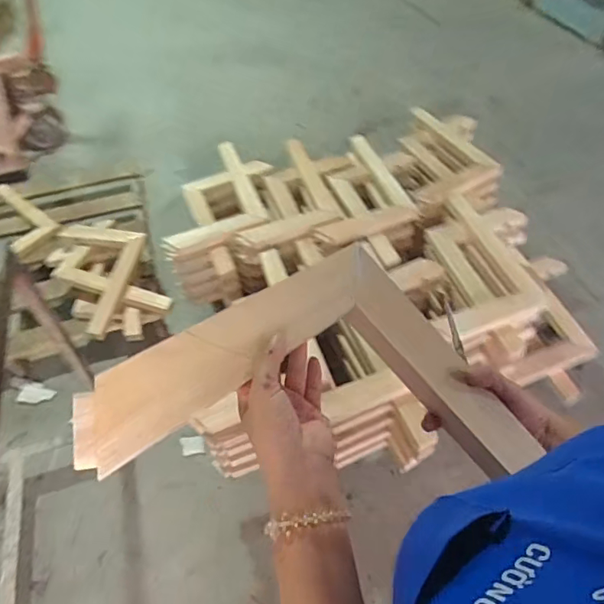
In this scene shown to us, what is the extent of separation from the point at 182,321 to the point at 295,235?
1.535 ft

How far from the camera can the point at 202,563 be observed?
1195 mm

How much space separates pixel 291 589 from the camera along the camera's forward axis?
31.3cm

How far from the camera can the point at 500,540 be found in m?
0.22

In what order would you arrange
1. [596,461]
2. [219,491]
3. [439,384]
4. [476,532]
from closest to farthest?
[476,532]
[596,461]
[439,384]
[219,491]

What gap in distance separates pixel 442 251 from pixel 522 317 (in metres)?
0.30

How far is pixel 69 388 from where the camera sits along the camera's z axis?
1.50 metres

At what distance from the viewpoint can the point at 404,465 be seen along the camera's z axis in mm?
1169

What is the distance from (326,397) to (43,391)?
93.9cm

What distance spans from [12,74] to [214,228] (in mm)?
1352

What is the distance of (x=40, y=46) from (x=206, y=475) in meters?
2.08

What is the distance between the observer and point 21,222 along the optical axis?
1884mm

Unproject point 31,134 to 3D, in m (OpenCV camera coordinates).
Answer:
(-1.195, -0.742, 2.209)

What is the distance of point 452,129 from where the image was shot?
1.73m

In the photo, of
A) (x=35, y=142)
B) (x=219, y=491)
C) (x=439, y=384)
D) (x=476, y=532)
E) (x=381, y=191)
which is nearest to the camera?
(x=476, y=532)

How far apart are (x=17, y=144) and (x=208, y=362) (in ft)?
7.61

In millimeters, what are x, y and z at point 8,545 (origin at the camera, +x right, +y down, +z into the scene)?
(-682, 566, 1162)

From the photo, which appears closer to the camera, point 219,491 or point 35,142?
point 219,491

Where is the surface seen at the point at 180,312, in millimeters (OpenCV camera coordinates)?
(-375, 32, 1547)

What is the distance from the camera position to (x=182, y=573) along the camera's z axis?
1170 mm

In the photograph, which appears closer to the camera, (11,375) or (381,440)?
(381,440)

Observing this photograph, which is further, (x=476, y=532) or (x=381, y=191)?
(x=381, y=191)

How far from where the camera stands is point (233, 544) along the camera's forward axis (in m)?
1.24
